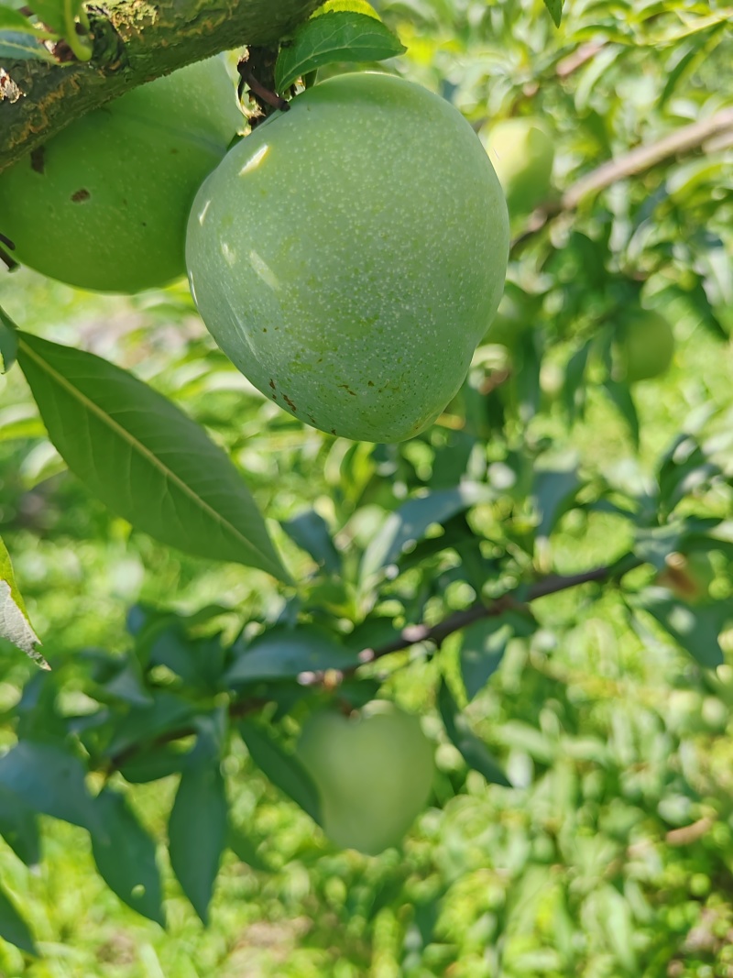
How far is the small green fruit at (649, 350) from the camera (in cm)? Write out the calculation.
Opposite edges: (644, 309), (644, 380)
Physical size ≈ 2.9 cm
Size in pixels = 380 − 309 = 71 px
Focal length ≈ 910 px
Depth = focal length × physical size / size in pixels = 910 × 2.9 / 71 = 37.2 cm
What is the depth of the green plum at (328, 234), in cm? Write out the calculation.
Opposite edges: (351, 74), (353, 441)
Physical size ≈ 5.6 cm
Size in pixels = √((353 − 351)² + (441 − 74)²) = 367 px
Depth = focal length × physical size / size in pixels = 910 × 5.6 / 367 = 13.9 cm
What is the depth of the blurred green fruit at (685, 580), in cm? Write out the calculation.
Opposite edges: (656, 577), (713, 577)
Physical size ≈ 2.0 cm
Size in pixels = 713 − 656 = 57 px
Depth = focal length × physical size / size in pixels = 910 × 2.0 / 57 = 31.9 cm
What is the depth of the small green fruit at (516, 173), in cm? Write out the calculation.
Opposite edges: (509, 119), (541, 206)
Physical size ≈ 3.4 cm
Size in pixels = √((541 − 509)² + (206 − 119)²) = 93 px
Depth = focal length × physical size / size in pixels = 910 × 3.4 / 93 = 33.3 cm
